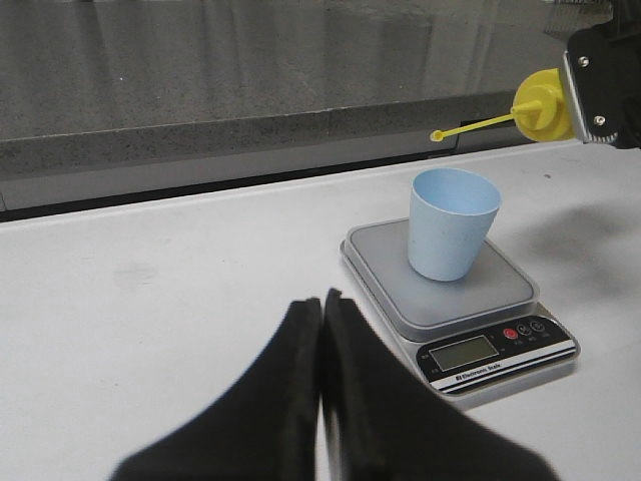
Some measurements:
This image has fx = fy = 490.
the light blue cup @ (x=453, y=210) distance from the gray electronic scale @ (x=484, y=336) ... 116mm
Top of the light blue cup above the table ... 120mm
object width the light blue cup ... 64mm
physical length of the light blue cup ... 102mm
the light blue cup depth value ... 460mm
